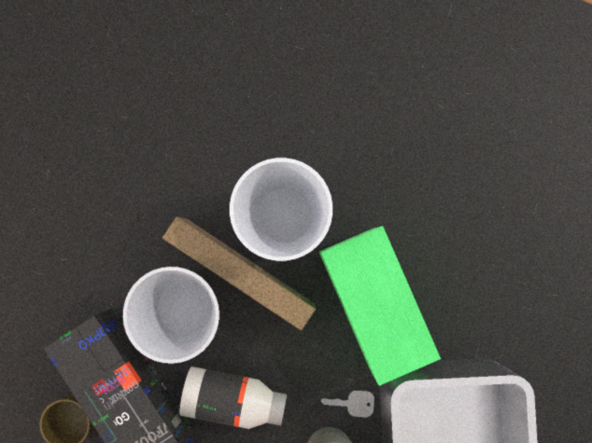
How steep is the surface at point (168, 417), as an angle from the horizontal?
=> 90 deg.
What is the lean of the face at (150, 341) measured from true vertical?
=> 10 deg.
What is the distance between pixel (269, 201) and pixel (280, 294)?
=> 10.6 cm.
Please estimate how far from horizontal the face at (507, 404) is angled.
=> 90 deg.
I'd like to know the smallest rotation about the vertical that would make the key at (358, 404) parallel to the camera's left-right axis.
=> 4 deg.
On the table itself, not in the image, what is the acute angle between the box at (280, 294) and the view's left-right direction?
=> 34 deg.
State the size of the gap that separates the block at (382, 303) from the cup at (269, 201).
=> 1.1 cm.
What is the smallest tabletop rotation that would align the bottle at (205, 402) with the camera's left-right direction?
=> 11 deg.
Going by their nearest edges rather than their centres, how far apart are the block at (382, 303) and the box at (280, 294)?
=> 2.5 cm.
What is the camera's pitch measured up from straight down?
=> 2 deg.
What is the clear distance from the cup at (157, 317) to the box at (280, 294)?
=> 1.1 cm.
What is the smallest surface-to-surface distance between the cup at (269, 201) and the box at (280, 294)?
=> 2.1 cm.
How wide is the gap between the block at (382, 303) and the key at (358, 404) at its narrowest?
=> 2.3 cm.
